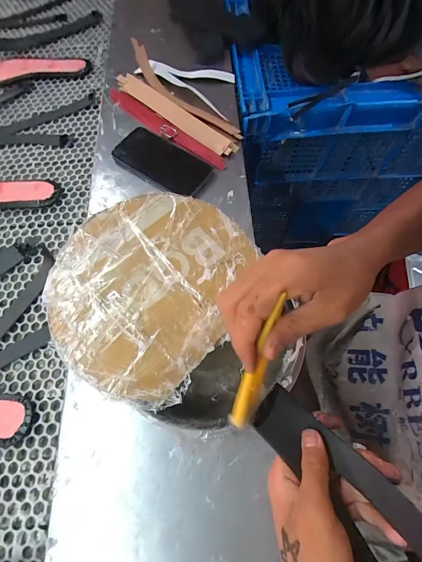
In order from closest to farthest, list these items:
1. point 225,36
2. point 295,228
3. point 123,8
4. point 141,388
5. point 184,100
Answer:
point 141,388 → point 184,100 → point 225,36 → point 123,8 → point 295,228

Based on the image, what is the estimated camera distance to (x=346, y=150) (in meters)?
0.597

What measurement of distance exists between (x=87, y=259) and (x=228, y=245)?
0.514 ft

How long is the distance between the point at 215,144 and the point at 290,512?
47.1cm

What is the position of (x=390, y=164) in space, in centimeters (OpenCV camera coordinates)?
(40.3, -26.0, 63.9)

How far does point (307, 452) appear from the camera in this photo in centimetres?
22.7

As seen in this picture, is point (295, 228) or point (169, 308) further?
point (295, 228)

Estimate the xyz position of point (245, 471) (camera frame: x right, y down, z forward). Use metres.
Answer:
(0.036, 0.202, 0.290)

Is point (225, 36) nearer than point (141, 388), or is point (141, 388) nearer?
point (141, 388)

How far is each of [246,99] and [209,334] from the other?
0.443 m

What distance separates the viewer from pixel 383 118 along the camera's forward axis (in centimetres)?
53.8

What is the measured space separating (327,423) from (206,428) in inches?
4.29

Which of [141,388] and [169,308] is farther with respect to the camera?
[169,308]

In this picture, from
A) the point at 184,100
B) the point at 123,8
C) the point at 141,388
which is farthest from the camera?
the point at 123,8

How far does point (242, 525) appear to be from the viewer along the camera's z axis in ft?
0.884

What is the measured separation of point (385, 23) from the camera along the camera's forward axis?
1.657 ft

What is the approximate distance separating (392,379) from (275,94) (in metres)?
0.503

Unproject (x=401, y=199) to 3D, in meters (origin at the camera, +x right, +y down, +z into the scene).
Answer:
(0.225, -0.096, 0.334)

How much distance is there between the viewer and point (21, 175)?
0.497 meters

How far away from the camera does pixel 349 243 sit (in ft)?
0.790

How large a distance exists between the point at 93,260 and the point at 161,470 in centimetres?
23.9

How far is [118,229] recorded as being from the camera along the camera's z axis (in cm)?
32.7

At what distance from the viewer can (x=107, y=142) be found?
491mm
